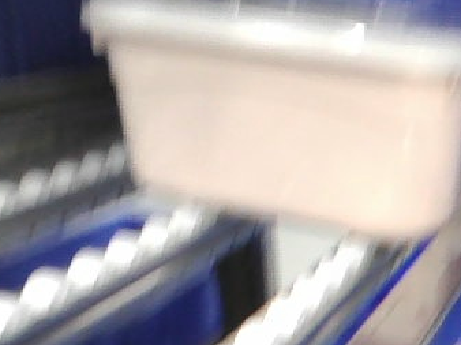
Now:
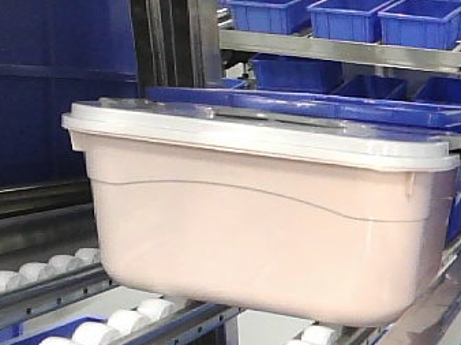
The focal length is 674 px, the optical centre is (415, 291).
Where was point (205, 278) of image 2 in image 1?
[235, 189]
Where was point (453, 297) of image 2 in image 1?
out of view
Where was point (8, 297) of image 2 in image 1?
[41, 206]
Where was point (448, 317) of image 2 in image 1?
out of view
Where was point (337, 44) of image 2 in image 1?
out of view
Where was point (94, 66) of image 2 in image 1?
out of view
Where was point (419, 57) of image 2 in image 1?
out of view
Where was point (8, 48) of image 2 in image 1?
out of view
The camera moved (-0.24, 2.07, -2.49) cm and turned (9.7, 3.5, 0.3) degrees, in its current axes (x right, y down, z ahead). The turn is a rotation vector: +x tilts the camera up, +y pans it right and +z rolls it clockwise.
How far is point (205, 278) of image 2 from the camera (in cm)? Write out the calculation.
Match in image 1: (235, 189)
Lens distortion: small
Corrected for the turn = (235, 189) rotated by (-9.7, -3.5, -0.3) degrees = (192, 304)
Parallax in y = 304 - 278 = 26 px
Pixels from centre = 304 - 291 = 13 px
Depth = (focal length * move down - pixels from centre * move ahead) / parallax = (674 * 2.07 - 13 * (-2.49)) / 26 = (1395.18 - (-32.37)) / 26 = 1427.55 / 26 = 54.9 cm
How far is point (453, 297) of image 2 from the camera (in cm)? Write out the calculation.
Match in image 1: out of view, so can't triangulate
Depth by eye: about 57.1 cm
